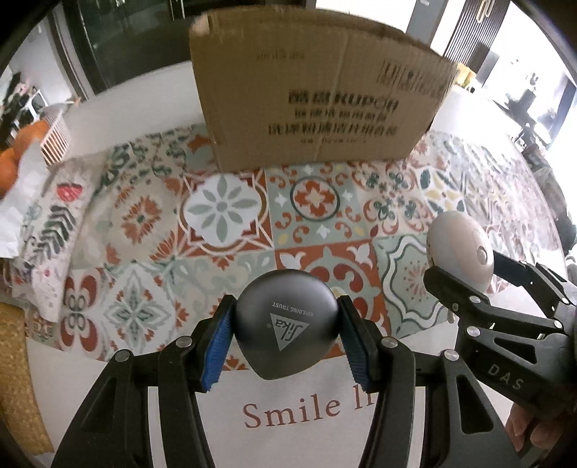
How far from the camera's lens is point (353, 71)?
0.12 metres

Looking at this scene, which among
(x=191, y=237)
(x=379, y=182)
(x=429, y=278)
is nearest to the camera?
(x=429, y=278)

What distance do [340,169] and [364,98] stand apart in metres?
0.09

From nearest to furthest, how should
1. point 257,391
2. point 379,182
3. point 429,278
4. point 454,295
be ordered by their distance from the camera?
point 454,295 → point 429,278 → point 257,391 → point 379,182

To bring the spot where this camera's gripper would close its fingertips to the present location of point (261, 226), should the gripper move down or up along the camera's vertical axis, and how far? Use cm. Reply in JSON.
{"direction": "up", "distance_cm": 5.1}

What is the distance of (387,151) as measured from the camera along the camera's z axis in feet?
0.73

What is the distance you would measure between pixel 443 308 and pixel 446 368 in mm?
169

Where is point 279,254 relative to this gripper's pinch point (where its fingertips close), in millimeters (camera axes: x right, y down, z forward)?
(-5, -26, 62)

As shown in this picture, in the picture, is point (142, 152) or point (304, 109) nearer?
point (304, 109)

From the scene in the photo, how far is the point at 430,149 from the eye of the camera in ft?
0.88

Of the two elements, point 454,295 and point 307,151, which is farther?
point 307,151

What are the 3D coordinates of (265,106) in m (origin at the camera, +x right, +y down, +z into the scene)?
(-0.016, -0.108, 0.147)

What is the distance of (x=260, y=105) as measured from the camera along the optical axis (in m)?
0.14

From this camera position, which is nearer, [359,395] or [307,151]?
[359,395]

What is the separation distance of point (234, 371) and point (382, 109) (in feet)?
0.85

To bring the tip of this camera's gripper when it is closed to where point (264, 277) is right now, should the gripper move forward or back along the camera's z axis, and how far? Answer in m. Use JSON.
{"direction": "back", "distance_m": 0.022}

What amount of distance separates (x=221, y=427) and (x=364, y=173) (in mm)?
293

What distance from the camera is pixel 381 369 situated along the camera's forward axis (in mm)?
63

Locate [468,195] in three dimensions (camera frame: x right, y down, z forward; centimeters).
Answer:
(27.2, -7.4, 24.2)

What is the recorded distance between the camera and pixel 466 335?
2.68 inches

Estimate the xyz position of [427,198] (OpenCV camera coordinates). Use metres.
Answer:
(0.176, -0.058, 0.230)

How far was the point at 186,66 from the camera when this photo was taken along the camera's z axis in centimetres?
33.7

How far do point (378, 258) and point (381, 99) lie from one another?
0.15 metres

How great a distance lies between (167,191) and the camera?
21.1cm

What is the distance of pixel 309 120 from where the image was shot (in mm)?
168

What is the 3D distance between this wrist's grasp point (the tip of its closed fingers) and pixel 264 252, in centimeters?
7.1

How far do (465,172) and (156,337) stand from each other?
1.531 ft
